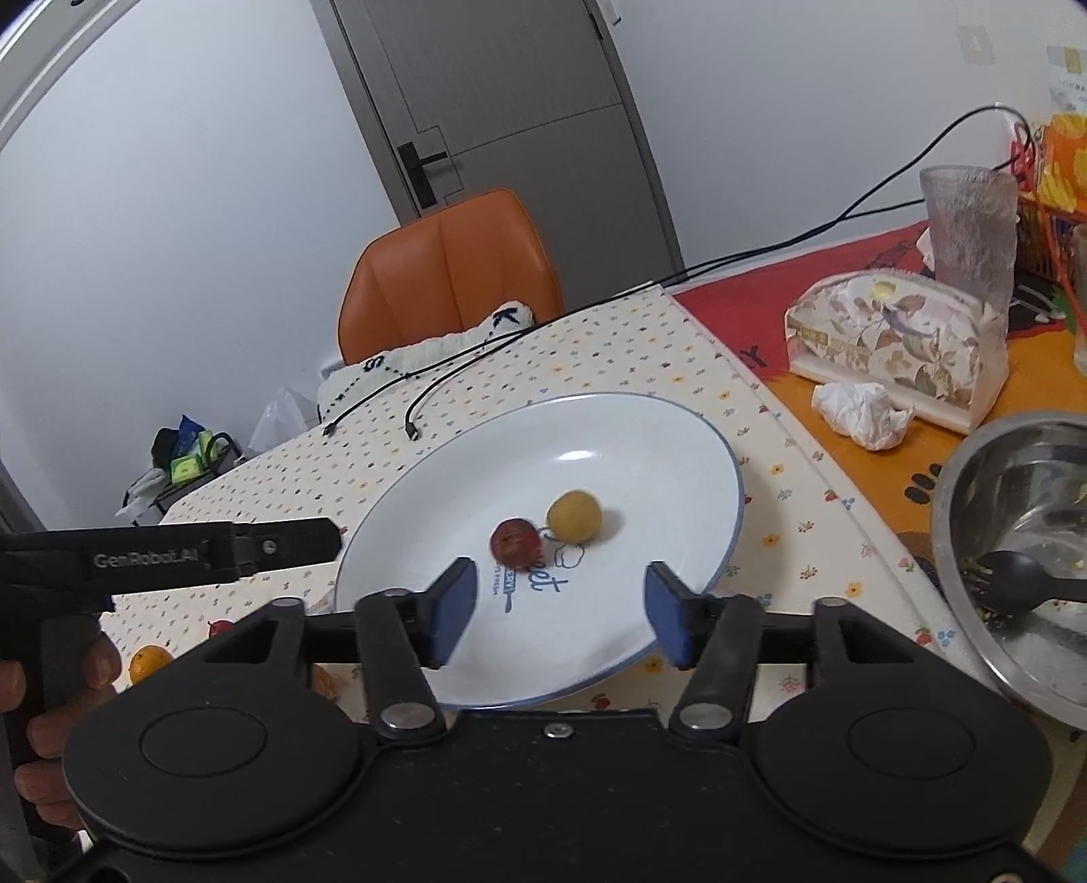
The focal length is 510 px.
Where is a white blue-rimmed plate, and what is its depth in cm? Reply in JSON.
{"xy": [549, 629], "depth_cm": 21.9}
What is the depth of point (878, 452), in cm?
24.0
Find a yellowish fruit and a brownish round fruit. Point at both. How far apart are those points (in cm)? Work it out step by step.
Yellowish fruit: pixel (575, 516), depth: about 24.8 cm
Brownish round fruit: pixel (515, 541), depth: about 24.7 cm
Offset in the image plane: about 3.2 cm
Depth offset = 24.8 - 24.7 = 0.1 cm
Straight-line distance = sqrt(offset in the image plane^2 + depth offset^2) = sqrt(3.2^2 + 0.1^2) = 3.2 cm
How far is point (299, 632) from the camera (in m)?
0.07
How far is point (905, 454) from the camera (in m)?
0.23
